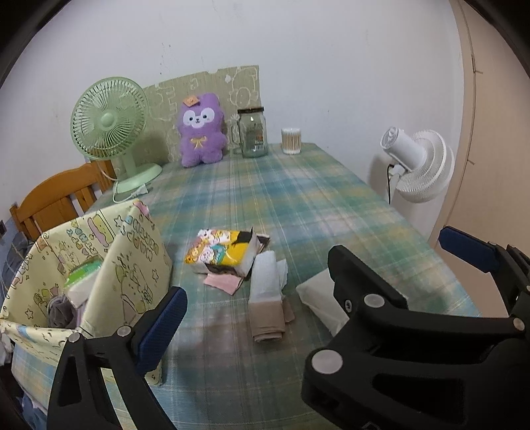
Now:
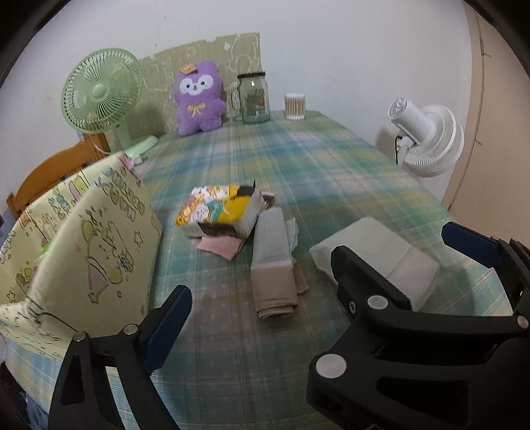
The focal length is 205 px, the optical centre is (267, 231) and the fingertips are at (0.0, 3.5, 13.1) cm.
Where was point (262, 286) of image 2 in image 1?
[257, 316]
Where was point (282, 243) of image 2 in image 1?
[273, 281]
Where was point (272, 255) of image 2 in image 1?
[266, 291]
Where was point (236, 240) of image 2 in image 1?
[236, 278]
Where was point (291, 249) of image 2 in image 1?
[281, 286]
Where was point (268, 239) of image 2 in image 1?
[263, 277]
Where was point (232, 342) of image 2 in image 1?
[233, 359]
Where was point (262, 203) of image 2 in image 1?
[258, 246]
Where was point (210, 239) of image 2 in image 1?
[215, 276]
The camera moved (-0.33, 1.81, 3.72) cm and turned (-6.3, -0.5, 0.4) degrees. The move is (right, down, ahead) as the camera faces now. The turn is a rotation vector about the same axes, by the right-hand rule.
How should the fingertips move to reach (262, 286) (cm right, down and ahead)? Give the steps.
Match in image 1: (257, 316)
Lens distortion: small
Corrected for the turn = (257, 316) rotated by (6.3, 0.5, -0.4) degrees = (260, 291)
Parallax in y = 291 - 286 = 5 px, too small to triangulate
Depth: about 13.4 cm
Right of the camera = (x - centre x) * depth / focal length = (262 - 267) * 13.4 / 205 = -0.3 cm
Down from the camera = (y - centre y) * depth / focal length = (286 - 231) * 13.4 / 205 = 3.6 cm
From the fingertips = (right, down, depth) - fingertips = (-0.3, 3.6, 13.4) - (0.0, 3.5, 13.1) = (-0.3, 0.1, 0.3) cm
Is that point where the fingertips would close? yes
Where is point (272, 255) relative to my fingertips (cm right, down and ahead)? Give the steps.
Match in image 1: (266, 291)
Lens distortion: too large to triangulate
Depth: about 15.2 cm
Right of the camera = (x - centre x) * depth / focal length = (272 - 267) * 15.2 / 205 = 0.4 cm
Down from the camera = (y - centre y) * depth / focal length = (255 - 231) * 15.2 / 205 = 1.8 cm
From the fingertips = (right, down, depth) - fingertips = (0.4, 1.8, 15.2) - (0.0, 3.5, 13.1) = (0.4, -1.7, 2.1) cm
Is that point where the fingertips would close? no
